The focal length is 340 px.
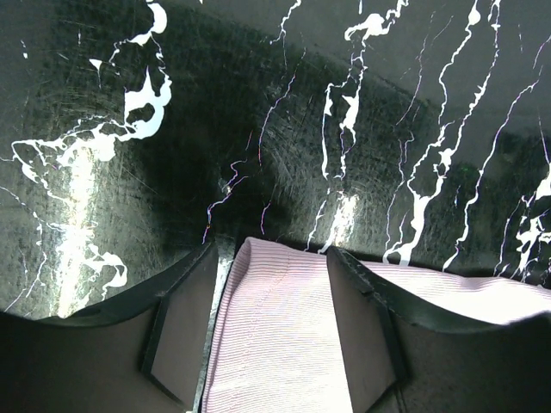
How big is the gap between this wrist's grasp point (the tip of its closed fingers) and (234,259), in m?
0.024

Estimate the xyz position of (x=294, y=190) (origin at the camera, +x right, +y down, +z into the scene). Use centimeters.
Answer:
(0.8, -0.9, 16.2)

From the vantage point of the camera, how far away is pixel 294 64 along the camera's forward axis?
0.474 feet

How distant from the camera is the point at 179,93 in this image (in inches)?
5.30

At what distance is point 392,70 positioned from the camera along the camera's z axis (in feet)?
0.522

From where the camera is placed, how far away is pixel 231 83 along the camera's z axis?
13.9cm

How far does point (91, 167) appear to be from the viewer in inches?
5.24

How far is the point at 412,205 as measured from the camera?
0.610 ft

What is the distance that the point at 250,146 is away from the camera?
0.149 meters

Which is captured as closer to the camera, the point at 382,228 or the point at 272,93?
the point at 272,93

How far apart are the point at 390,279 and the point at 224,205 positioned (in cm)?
10.5

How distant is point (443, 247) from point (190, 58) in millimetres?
174

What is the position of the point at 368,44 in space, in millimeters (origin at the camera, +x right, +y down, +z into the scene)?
(42, -75, 152)

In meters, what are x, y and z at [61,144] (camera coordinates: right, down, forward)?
(-0.083, -0.025, 0.128)

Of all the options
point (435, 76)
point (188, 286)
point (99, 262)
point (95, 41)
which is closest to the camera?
point (188, 286)

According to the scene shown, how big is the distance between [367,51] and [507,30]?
8.2cm

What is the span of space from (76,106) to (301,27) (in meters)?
0.096

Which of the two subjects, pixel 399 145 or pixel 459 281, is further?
pixel 459 281

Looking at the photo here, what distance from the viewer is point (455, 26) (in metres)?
0.162

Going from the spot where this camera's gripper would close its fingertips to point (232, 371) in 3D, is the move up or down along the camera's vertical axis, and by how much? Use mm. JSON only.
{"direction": "down", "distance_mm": 69}

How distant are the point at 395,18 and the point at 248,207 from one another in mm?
110

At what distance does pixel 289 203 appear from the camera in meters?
0.163

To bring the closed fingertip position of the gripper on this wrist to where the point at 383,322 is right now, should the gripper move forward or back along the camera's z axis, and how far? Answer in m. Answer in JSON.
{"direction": "back", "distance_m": 0.078}

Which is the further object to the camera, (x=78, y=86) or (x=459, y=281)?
(x=459, y=281)

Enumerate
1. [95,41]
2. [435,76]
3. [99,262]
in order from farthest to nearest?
[435,76] → [99,262] → [95,41]

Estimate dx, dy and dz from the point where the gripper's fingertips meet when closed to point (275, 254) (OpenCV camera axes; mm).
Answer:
(1, 2, 12)

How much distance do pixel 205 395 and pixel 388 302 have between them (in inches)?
5.61
